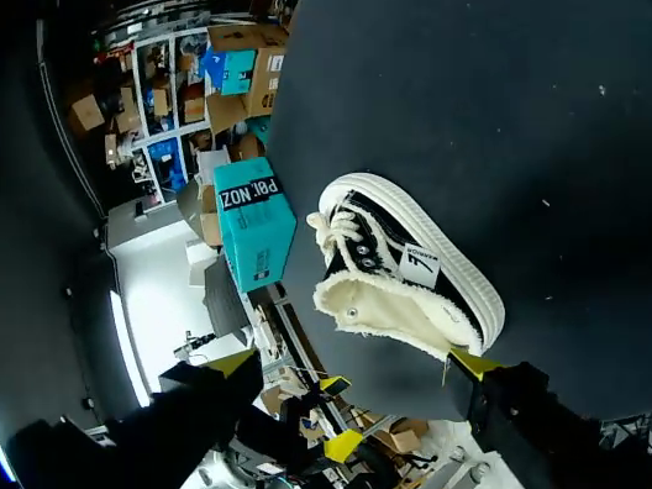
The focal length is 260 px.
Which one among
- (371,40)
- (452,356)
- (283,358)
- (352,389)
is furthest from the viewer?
(283,358)

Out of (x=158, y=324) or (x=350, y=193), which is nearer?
(x=350, y=193)

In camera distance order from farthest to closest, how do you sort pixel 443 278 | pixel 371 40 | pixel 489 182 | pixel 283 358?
pixel 283 358
pixel 371 40
pixel 443 278
pixel 489 182

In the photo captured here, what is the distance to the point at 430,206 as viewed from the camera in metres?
0.242

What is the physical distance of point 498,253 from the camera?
0.608ft

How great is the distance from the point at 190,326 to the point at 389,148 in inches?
142.19

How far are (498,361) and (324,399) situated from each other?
224 mm

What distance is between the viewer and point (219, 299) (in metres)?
3.162

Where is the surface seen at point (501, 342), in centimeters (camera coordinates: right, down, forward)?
(16.9, 9.5, 19.7)

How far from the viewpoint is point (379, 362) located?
42.6 centimetres

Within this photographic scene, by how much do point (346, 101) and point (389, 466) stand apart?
262.3 cm

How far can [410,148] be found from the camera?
0.241 m

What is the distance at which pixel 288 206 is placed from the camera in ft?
1.908

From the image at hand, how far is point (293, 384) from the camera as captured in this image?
146.7 cm

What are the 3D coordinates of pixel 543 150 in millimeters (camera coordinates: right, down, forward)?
(149, -69, 125)

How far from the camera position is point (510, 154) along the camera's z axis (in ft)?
0.494

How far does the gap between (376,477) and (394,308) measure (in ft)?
8.096

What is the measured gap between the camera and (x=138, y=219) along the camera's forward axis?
344.2cm

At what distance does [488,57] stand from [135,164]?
3.788 metres

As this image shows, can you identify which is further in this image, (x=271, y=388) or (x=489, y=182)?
(x=271, y=388)

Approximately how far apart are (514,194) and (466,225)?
0.058 metres

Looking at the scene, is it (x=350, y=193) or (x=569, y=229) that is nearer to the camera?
(x=569, y=229)

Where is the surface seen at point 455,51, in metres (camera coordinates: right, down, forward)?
(0.103, -0.165, 0.153)
